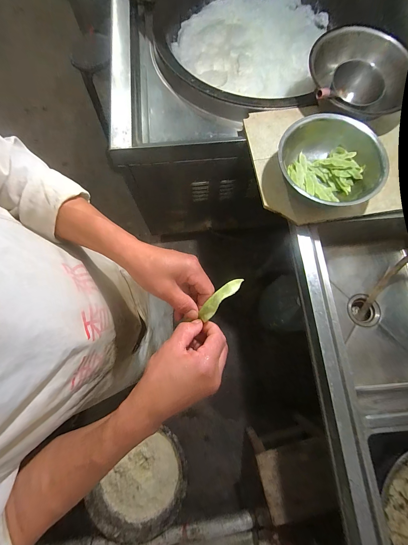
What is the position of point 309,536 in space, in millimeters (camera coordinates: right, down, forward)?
(386, 964, 878)

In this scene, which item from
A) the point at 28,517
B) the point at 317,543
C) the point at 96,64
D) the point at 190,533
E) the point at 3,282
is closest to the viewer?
the point at 3,282

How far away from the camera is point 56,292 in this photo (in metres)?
0.251

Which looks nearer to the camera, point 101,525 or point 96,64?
point 101,525

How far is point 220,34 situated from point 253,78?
24.6 centimetres

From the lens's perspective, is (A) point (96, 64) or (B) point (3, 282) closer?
(B) point (3, 282)

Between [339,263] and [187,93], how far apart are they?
0.796 m

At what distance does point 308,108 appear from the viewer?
739 millimetres

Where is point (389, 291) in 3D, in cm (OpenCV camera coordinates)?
(66.1, 6.9, 85.4)

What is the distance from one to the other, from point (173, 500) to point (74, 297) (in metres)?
1.205

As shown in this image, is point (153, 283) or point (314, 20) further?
point (314, 20)

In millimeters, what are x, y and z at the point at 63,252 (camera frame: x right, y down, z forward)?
(-181, -26, 308)

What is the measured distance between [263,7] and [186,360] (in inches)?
56.28

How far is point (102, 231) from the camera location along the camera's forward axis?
0.303 metres

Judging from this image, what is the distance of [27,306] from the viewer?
0.206m

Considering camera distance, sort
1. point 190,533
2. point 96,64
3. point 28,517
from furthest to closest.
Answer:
point 96,64, point 190,533, point 28,517

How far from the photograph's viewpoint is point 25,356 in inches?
7.86

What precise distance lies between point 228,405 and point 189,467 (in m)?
0.326

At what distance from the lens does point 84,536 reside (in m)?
0.988

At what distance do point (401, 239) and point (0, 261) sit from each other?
1.038 metres

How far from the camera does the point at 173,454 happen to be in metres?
1.073

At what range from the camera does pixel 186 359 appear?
0.277 metres

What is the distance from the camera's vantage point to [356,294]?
2.742 ft
